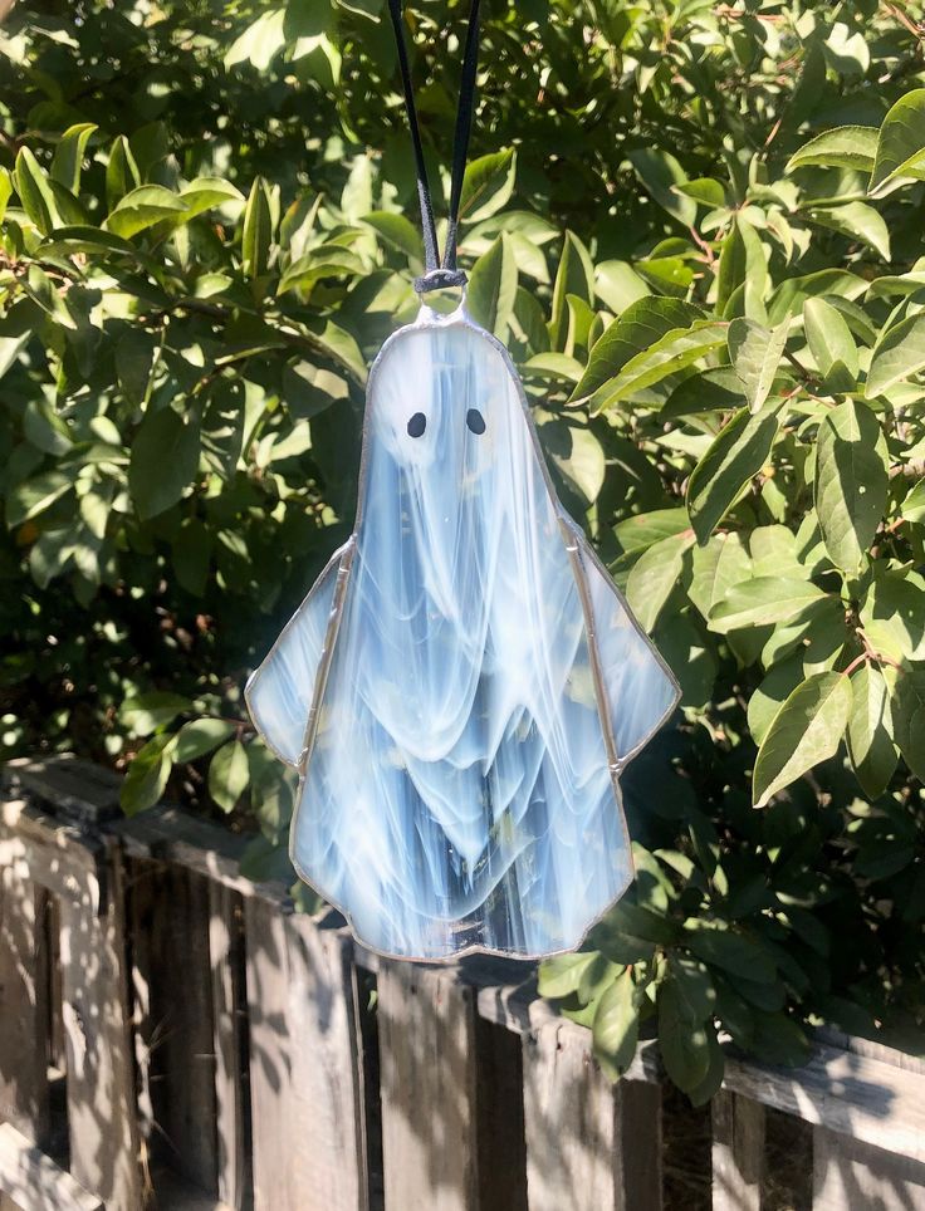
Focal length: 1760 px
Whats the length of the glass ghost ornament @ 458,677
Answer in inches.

About 6.8 in.

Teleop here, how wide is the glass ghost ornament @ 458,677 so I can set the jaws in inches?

About 4.5 in.

